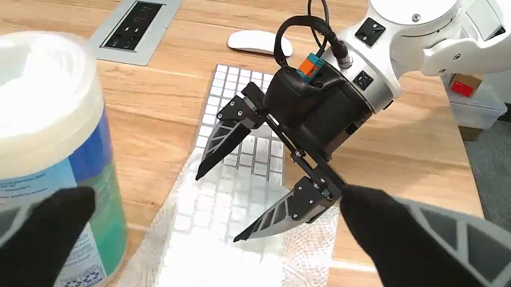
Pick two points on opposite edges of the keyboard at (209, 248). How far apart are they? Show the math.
Physical span ~ 11.2 cm
Endpoints: (167, 241), (281, 261)
Apparent span = sqrt((281 - 167)**2 + (261 - 241)**2) = 116 px
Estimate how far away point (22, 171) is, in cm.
19.1
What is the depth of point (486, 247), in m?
0.07
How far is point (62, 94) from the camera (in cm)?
20.3
